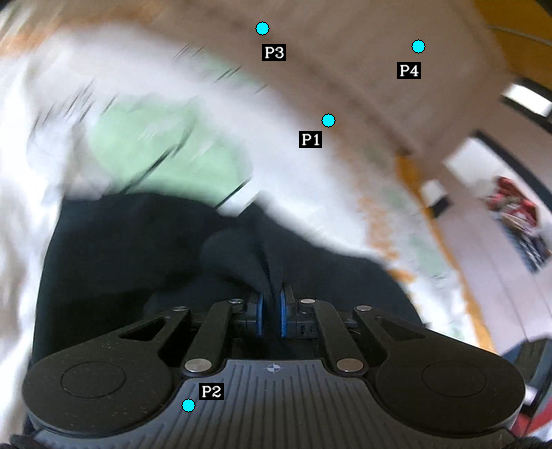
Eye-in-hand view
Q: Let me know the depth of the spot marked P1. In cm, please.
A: 87.1 cm
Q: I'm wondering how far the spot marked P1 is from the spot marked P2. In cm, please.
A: 96.4 cm
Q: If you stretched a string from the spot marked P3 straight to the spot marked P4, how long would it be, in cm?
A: 71.5 cm
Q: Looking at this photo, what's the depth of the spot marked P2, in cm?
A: 4.5 cm
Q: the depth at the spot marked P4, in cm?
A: 80.8 cm
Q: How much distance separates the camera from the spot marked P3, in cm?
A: 79.4 cm
